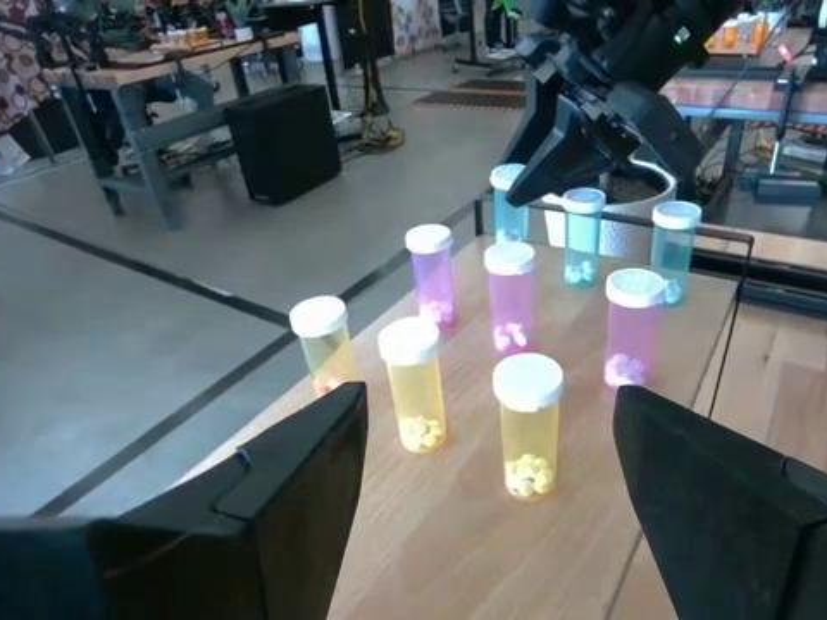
The breadth of the translucent plastic medicine bottles at 526,424 is about 0.9 inches.
